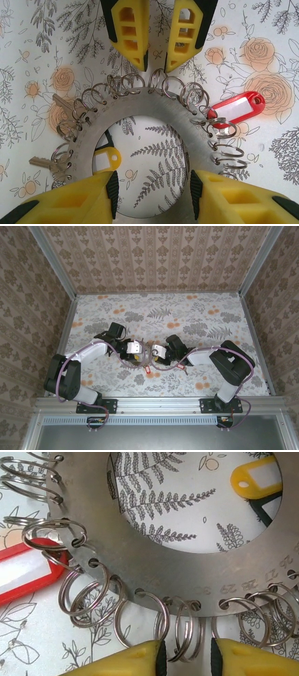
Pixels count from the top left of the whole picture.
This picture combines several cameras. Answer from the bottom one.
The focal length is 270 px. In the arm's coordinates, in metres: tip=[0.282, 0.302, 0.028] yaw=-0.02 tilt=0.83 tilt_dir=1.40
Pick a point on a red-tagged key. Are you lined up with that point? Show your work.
Red-tagged key: pixel (5, 577)
Going straight down, the gripper lands at: (182, 653)
Gap right in the image ≈ -0.071 m
Gap up in the image ≈ 0.028 m
Image right, in the arm's axes = (cos(yaw), sin(yaw)) = (cos(-0.02), sin(-0.02)) = (1.000, -0.020)
Image up, in the arm's axes = (-sin(yaw), cos(yaw)) = (0.020, 1.000)
Move = gap right * image right + gap up * image up = -0.071 * (1.000, -0.020) + 0.028 * (0.020, 1.000) = (-0.070, 0.029) m
New position = tip + move = (0.282, 0.302) + (-0.070, 0.029) = (0.212, 0.331) m
Length of the move = sqrt((-0.070)^2 + 0.029^2) = 0.076 m
Lined up (within 0.02 m)? 0.076 >= 0.02, so no
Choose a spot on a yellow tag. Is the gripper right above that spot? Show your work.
Yellow tag: pixel (255, 478)
Going straight down, the gripper lands at: (182, 653)
Gap right in the image ≈ 0.038 m
Gap up in the image ≈ 0.084 m
Image right, in the arm's axes = (cos(yaw), sin(yaw)) = (cos(-0.02), sin(-0.02)) = (1.000, -0.020)
Image up, in the arm's axes = (-sin(yaw), cos(yaw)) = (0.020, 1.000)
Move = gap right * image right + gap up * image up = 0.038 * (1.000, -0.020) + 0.084 * (0.020, 1.000) = (0.040, 0.083) m
New position = tip + move = (0.282, 0.302) + (0.040, 0.083) = (0.322, 0.385) m
Length of the move = sqrt(0.040^2 + 0.083^2) = 0.092 m
Lined up (within 0.02 m)? 0.092 >= 0.02, so no
